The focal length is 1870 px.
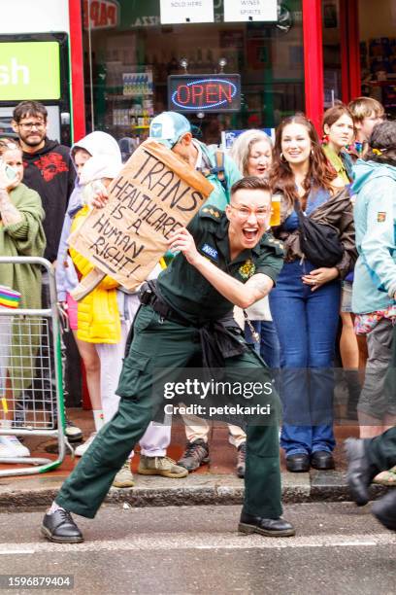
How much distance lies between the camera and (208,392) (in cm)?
914

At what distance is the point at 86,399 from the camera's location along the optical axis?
13.6 metres

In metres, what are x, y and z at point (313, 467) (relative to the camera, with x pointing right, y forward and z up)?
(0.68, 11.07, -1.00)

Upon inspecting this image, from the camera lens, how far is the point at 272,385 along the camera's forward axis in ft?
29.8

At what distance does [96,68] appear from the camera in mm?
13620

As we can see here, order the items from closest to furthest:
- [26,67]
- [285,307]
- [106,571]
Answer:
[106,571], [285,307], [26,67]

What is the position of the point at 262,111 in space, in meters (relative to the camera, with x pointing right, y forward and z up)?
(0.47, 13.67, 1.36)

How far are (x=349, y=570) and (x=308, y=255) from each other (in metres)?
2.89

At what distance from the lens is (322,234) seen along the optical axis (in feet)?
35.8

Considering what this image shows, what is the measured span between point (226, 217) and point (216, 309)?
1.46ft

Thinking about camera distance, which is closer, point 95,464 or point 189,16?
point 95,464

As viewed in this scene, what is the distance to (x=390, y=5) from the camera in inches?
641

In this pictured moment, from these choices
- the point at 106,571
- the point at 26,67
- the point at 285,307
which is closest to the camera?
the point at 106,571

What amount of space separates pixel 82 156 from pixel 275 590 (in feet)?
14.1

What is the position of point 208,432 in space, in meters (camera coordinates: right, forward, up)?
(0.06, 11.65, -0.84)

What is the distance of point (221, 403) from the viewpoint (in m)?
9.18

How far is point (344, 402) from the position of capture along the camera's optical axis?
11.4 metres

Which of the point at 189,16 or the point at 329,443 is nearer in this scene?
the point at 329,443

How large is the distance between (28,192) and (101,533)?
305 cm

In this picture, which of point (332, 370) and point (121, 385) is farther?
point (332, 370)

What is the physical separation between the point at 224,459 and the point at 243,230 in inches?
120

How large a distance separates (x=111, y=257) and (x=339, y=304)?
2.39m

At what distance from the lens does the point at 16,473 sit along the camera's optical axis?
11047 millimetres
